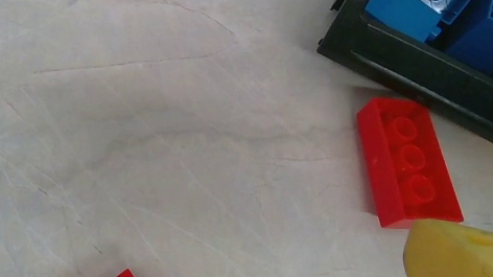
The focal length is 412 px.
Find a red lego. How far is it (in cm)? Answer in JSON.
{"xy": [408, 162], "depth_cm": 20.7}
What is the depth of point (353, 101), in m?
0.24
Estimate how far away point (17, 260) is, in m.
0.18
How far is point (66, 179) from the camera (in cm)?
20.3
